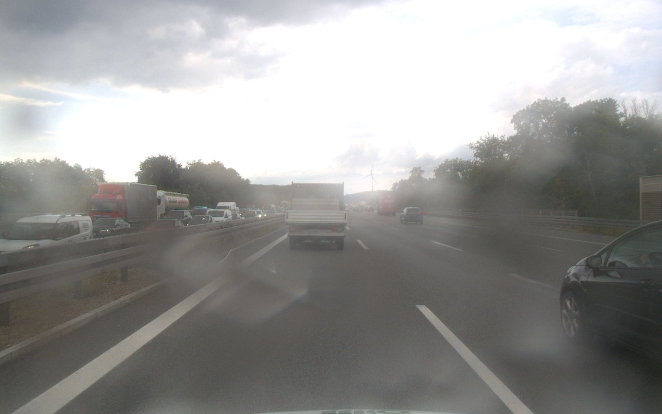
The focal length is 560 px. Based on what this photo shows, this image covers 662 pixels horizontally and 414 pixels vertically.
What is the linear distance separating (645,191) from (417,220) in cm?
1952

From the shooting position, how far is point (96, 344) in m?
6.12

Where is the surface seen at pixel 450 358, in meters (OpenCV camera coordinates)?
(1.15, 1.49, 5.61)

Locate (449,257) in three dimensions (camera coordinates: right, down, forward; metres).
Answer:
(3.48, 1.57, 17.17)

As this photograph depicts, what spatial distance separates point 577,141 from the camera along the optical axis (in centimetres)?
7349

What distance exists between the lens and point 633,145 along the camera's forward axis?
2882 inches

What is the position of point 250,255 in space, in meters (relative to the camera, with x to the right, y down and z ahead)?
(-2.69, 1.53, 17.44)

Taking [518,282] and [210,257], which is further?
[210,257]

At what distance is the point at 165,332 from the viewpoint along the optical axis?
676 cm

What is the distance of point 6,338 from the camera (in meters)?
6.14

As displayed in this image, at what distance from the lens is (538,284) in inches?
440

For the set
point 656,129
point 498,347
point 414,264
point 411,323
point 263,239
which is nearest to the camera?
point 498,347

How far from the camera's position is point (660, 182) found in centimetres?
3704

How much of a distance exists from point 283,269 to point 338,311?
17.7ft

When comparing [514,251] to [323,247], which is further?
[323,247]

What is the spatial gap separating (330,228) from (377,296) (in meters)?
8.30

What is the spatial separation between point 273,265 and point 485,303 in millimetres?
6850

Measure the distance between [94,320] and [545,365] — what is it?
553 cm

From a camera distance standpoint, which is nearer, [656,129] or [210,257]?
[210,257]

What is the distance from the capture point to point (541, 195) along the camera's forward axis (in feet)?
231

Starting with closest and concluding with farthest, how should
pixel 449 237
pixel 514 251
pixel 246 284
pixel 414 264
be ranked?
pixel 246 284 → pixel 414 264 → pixel 514 251 → pixel 449 237

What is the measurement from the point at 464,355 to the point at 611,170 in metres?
74.0

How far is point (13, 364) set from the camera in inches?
210
